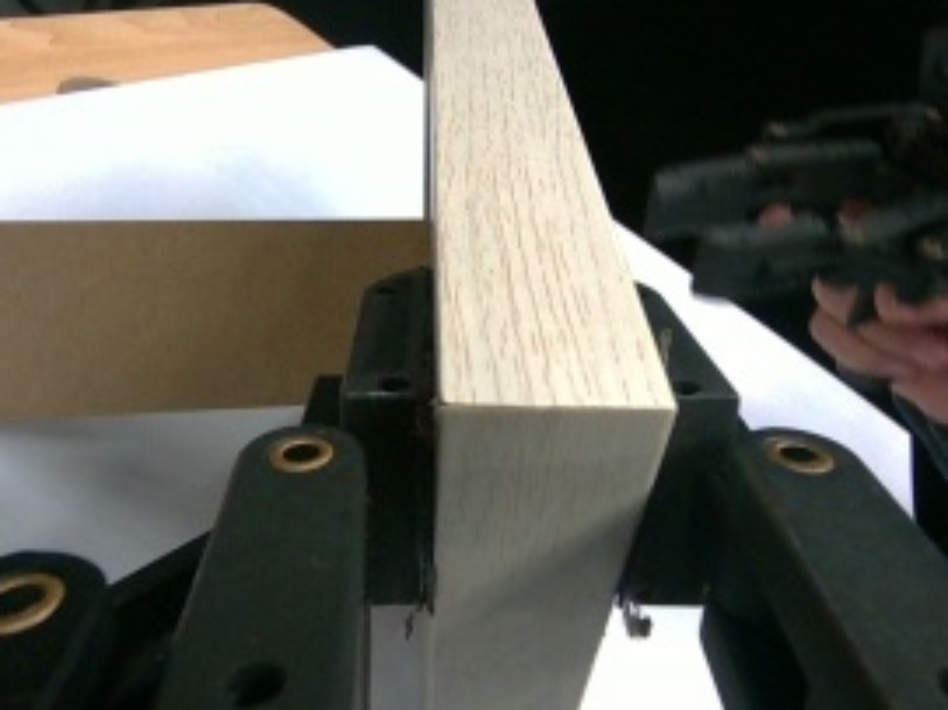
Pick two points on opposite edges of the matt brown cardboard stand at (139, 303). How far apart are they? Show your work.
True size ~ 6.0 cm
Endpoints: (139, 222), (139, 410)
Size in the image = 410 - 222 = 188 px
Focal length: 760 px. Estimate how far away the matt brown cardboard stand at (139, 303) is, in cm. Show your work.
Depth = focal length * true size / size in the image = 760 * 6.0 / 188 = 24.3 cm
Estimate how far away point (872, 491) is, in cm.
6.7
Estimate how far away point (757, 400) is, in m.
0.472
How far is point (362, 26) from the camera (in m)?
1.353
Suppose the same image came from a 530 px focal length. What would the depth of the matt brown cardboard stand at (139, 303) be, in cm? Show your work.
Depth = focal length * true size / size in the image = 530 * 6.0 / 188 = 16.9 cm
